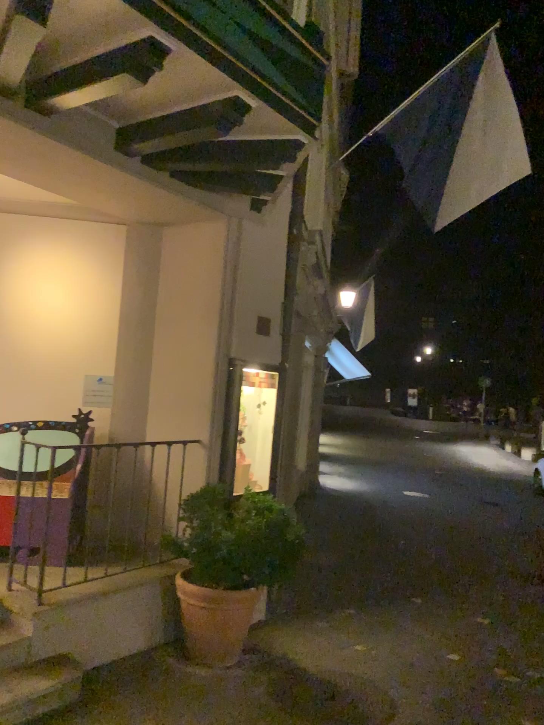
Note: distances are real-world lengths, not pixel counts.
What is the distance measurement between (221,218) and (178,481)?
192 centimetres

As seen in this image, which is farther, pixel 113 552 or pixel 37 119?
pixel 113 552

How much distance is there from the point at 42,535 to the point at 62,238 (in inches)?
89.5

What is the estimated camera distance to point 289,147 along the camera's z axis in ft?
11.2

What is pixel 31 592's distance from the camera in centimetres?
338

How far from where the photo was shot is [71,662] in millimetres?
3215

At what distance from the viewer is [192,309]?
4.43 meters

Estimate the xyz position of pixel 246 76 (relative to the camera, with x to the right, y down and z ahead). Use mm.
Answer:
(-117, -1335, 2893)

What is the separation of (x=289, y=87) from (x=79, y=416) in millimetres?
2819

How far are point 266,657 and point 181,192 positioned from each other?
3023mm

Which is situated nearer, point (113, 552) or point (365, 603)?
point (113, 552)

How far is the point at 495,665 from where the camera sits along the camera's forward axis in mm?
4035

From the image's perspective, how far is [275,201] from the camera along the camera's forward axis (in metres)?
4.67

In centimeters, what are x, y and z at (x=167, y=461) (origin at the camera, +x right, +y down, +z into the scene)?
(-74, 77, 432)

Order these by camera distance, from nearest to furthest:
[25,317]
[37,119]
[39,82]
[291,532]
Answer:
1. [39,82]
2. [37,119]
3. [291,532]
4. [25,317]

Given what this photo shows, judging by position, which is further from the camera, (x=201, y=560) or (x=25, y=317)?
(x=25, y=317)

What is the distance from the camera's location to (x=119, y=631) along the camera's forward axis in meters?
3.62

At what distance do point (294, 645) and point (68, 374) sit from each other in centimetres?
262

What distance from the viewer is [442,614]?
4867mm

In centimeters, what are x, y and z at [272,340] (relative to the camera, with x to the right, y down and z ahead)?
(1, -11, 465)

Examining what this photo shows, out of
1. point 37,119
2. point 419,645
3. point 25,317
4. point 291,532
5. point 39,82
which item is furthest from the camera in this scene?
point 25,317

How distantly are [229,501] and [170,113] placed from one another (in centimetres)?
236

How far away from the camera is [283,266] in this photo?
4758 mm
